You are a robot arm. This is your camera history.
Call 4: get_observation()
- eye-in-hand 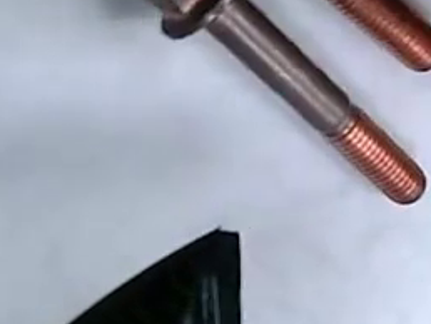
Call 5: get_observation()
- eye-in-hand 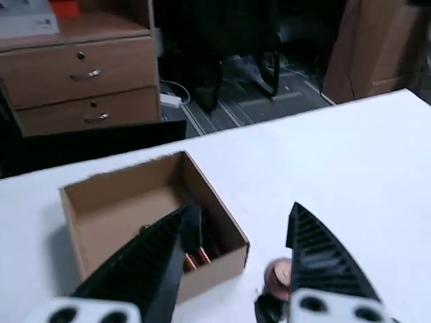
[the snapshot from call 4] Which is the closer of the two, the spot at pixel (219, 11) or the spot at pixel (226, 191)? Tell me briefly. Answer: The spot at pixel (219, 11), it seems.
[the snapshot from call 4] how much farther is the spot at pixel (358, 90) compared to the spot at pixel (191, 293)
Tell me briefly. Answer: Estimated 4.9 cm.
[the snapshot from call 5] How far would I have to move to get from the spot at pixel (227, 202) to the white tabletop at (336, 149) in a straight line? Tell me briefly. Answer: Roughly 19.7 cm.
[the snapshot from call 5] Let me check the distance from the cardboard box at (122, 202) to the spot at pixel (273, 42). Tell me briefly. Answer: About 115.6 cm apart.
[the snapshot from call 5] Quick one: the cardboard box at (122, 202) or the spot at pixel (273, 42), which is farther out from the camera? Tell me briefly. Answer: The spot at pixel (273, 42), by depth.
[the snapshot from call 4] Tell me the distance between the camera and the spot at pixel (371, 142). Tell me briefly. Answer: Approximately 15.9 cm.
